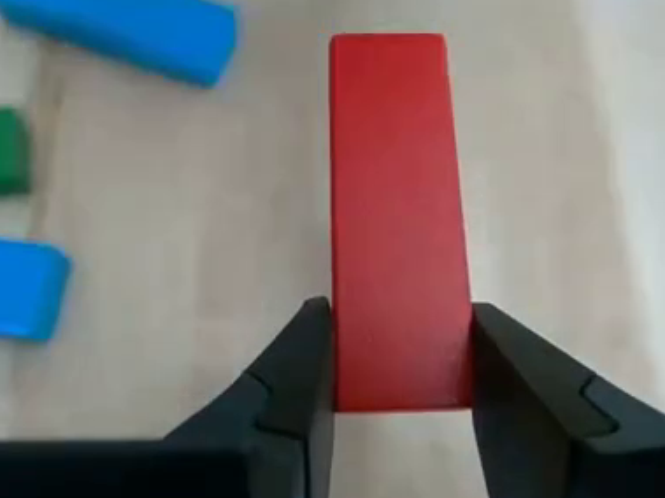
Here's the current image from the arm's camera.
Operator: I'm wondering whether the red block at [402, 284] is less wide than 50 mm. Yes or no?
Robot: yes
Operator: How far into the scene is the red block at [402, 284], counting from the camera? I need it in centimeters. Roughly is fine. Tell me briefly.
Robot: The camera sees the red block at [402, 284] at a depth of 10 cm.
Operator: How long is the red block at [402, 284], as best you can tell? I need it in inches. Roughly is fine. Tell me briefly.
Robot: End to end, the red block at [402, 284] spans about 3 in.
